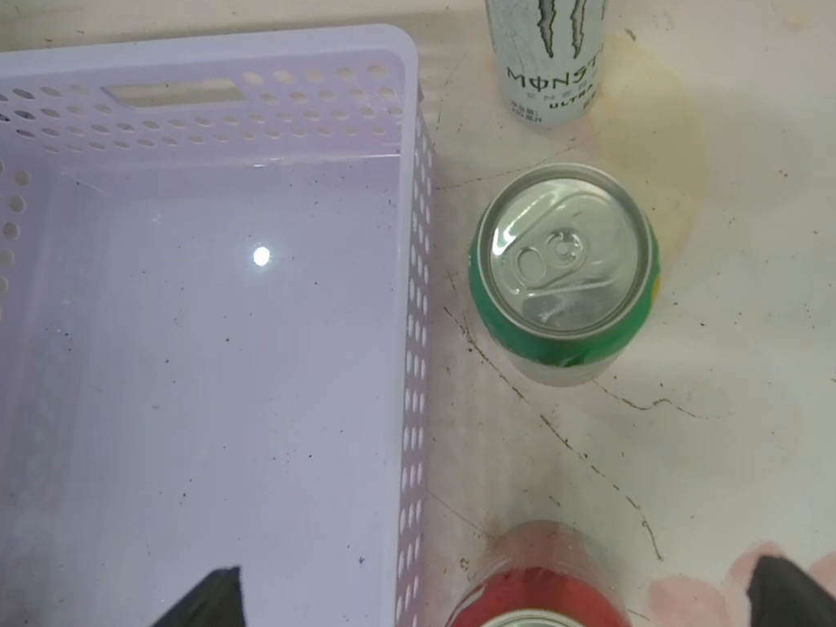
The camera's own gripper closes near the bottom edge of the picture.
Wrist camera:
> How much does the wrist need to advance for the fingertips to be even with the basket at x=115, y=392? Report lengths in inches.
About 7.0 inches, forward only.
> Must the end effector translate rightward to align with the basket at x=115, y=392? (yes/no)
no
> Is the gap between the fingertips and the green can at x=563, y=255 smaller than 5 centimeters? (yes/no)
no
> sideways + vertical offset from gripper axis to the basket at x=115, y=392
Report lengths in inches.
Move the gripper 8.2 inches left and 3.7 inches down.
